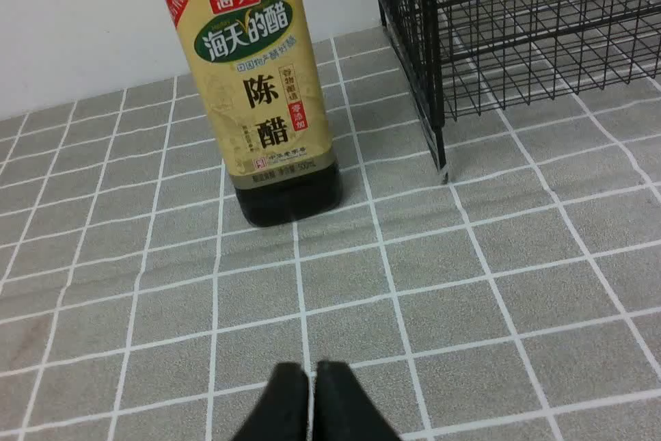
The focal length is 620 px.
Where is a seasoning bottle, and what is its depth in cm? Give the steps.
Pixel: (268, 116)
Edge pixels: (207, 117), (319, 83)
Size in pixels = √((319 - 207)² + (117 - 83)²) = 117 px
Actual size ≈ 6.4 cm
Depth = focal length · actual size / size in pixels = 620 · 6.4 / 117 = 33.9 cm
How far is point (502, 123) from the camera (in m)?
0.402
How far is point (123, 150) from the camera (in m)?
0.486
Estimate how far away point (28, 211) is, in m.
0.450
